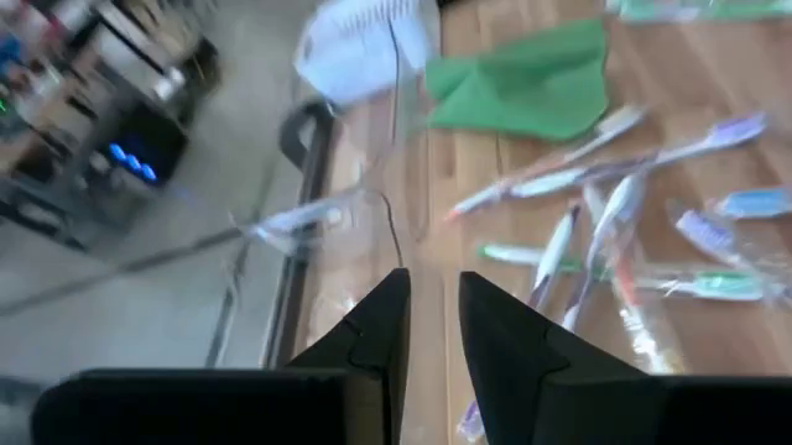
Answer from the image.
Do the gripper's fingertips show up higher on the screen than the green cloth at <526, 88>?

no

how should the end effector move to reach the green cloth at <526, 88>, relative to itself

11.9 centimeters right, 4.8 centimeters up and 33.4 centimeters forward

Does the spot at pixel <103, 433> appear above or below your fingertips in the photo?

below

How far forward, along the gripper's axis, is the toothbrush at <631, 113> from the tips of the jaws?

25.5 centimeters

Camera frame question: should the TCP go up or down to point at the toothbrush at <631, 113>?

up

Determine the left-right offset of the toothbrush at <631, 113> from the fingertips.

18.7 centimeters right

